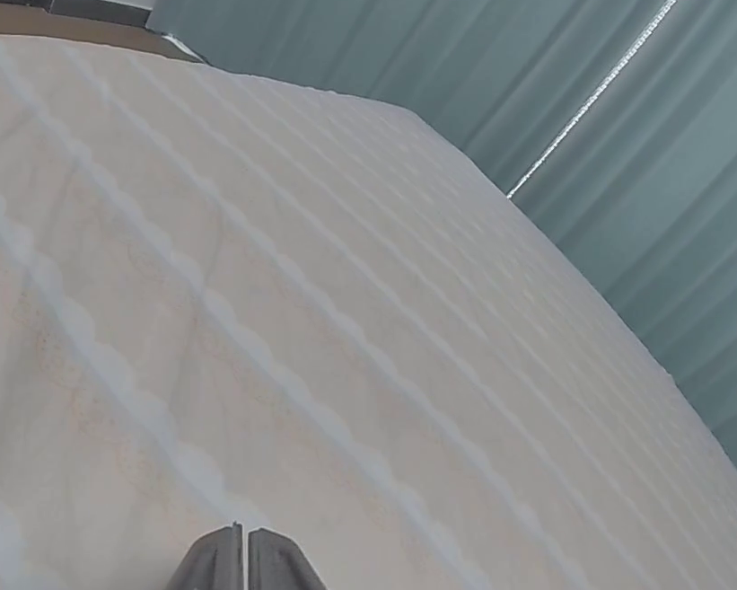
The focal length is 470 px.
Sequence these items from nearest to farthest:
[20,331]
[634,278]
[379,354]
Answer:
1. [20,331]
2. [379,354]
3. [634,278]

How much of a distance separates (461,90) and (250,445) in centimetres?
143.4

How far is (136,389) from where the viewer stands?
17.5 centimetres

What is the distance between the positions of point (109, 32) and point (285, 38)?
2.419 feet

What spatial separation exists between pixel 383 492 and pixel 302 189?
10.94 inches

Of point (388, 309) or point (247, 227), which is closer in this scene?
point (247, 227)

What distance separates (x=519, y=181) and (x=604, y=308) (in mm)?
581

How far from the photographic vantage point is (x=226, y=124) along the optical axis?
417 mm

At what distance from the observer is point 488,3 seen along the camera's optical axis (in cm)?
129.0

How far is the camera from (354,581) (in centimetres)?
18.2

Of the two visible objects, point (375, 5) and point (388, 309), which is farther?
point (375, 5)

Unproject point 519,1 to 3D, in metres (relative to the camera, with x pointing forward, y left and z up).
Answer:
(1.253, -0.479, 0.845)

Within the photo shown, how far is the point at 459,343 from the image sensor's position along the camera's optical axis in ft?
1.296

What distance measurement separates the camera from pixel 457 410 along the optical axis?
324 millimetres

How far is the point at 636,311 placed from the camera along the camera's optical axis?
1342 mm

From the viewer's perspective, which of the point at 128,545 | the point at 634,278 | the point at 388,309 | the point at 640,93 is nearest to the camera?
the point at 128,545

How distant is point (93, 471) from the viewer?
0.460ft

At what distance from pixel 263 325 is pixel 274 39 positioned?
170.5 centimetres

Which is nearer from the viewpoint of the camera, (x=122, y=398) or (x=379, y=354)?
(x=122, y=398)

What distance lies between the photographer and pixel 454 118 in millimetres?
1434

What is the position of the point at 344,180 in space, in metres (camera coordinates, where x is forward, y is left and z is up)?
(0.495, 0.024, 0.123)

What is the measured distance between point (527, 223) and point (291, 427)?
91.3 cm

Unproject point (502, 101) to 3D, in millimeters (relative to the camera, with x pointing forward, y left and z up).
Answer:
(1358, -415, 567)
